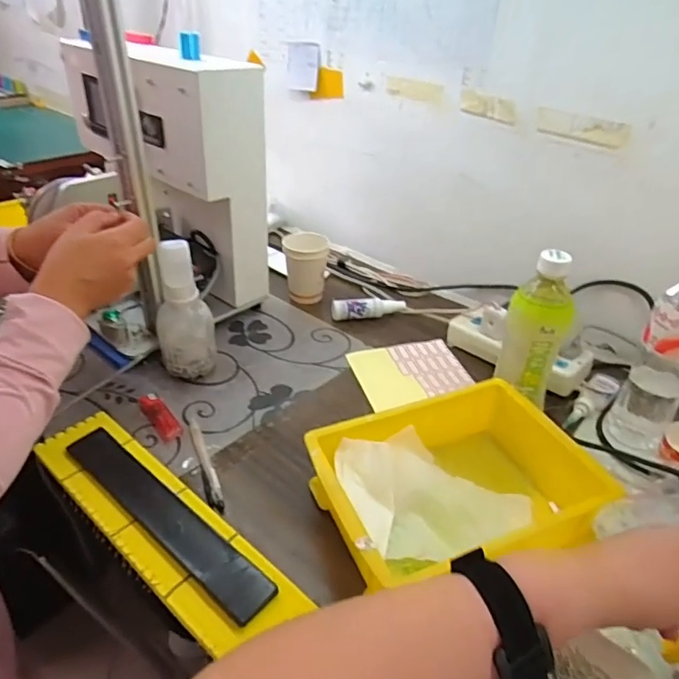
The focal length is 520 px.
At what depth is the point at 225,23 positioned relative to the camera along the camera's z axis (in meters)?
0.970

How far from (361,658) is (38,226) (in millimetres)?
582

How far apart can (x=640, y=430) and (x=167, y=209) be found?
0.701 metres

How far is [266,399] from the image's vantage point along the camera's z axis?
66.1 centimetres

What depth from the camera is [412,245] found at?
92.0cm

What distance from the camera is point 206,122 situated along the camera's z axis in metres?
0.620

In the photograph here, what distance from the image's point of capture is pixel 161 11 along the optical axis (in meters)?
1.058

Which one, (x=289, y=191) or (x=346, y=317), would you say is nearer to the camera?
(x=346, y=317)

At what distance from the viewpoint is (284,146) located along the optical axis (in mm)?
995

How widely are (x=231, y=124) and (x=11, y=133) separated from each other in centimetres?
106.6

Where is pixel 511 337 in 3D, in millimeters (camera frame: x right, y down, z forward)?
(184, -2, 560)

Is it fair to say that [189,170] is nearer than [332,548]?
No

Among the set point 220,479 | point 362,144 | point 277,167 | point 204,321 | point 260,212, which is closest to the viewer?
point 220,479

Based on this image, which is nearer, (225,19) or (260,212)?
(260,212)

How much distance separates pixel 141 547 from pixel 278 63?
2.666ft

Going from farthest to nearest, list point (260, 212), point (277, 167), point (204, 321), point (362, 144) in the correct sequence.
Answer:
point (277, 167)
point (362, 144)
point (260, 212)
point (204, 321)

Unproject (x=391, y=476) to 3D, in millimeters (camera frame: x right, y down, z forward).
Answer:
(51, 135, 515)

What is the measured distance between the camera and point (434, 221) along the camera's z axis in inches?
34.27

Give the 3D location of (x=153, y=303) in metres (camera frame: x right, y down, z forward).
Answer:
(-0.242, -0.047, 0.679)

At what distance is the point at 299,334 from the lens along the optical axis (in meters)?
0.778

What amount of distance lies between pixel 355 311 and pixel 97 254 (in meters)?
0.380

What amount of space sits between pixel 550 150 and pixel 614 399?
329 millimetres

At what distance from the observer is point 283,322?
0.804 m
